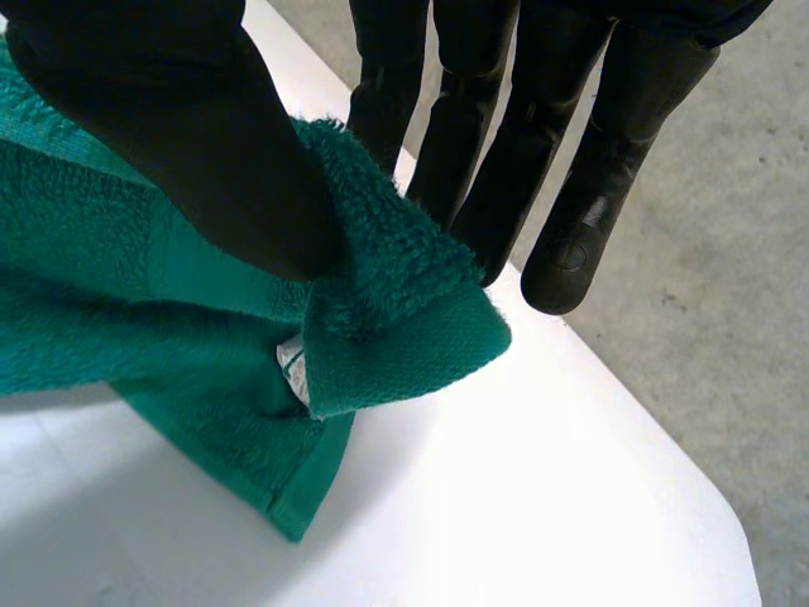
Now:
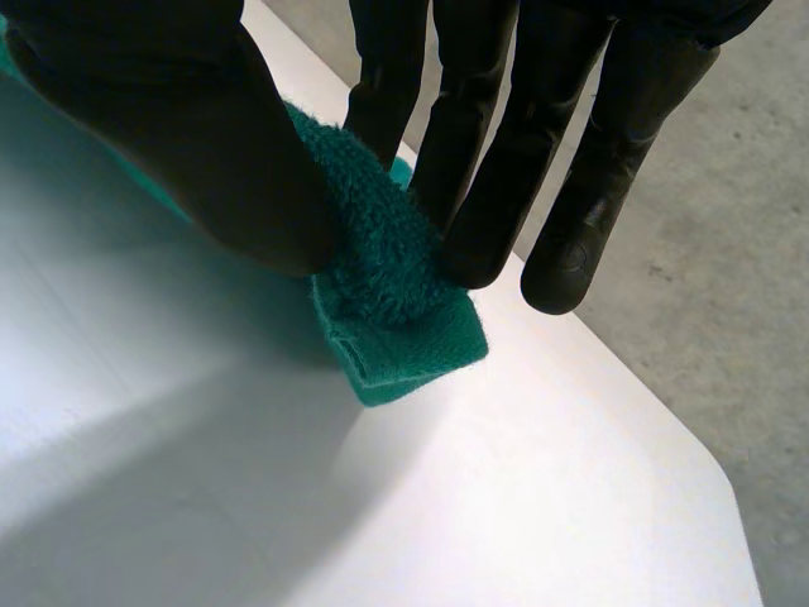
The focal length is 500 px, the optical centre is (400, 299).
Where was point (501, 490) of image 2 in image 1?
[491, 552]
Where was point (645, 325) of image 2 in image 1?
[656, 356]
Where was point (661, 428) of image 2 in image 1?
[670, 467]
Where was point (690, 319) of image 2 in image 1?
[705, 352]
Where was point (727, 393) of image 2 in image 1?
[742, 432]
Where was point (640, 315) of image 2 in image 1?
[651, 345]
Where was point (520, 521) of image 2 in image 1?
[511, 590]
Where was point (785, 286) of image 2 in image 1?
out of view
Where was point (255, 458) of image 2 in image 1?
[205, 527]
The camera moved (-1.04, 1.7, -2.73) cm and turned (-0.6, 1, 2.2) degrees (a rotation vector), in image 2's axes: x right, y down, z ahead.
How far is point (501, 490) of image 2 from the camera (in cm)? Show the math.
Match in image 1: (491, 552)
Lens distortion: small
Without the rotation = (491, 552) rotated by (0.6, -1, -2.2) degrees = (491, 541)
Disparity in y = 541 - 490 = 51 px
Pixels from centre = 541 - 299 = 242 px
Depth = (focal length · move down - pixels from centre · move ahead) / disparity = (500 · 1.7 - 242 · (-2.73)) / 51 = (850 - (-660.66)) / 51 = 1510.66 / 51 = 29.6 cm
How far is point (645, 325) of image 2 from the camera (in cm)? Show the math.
Match in image 1: (656, 356)
Lens distortion: small
Without the rotation = (656, 356) rotated by (0.6, -1, -2.2) degrees = (647, 341)
Disparity in y = 341 - 325 = 16 px
Pixels from centre = 341 - 299 = 42 px
Depth = (focal length · move down - pixels from centre · move ahead) / disparity = (500 · 1.7 - 42 · (-2.73)) / 16 = (850 - (-114.66)) / 16 = 964.66 / 16 = 60.3 cm
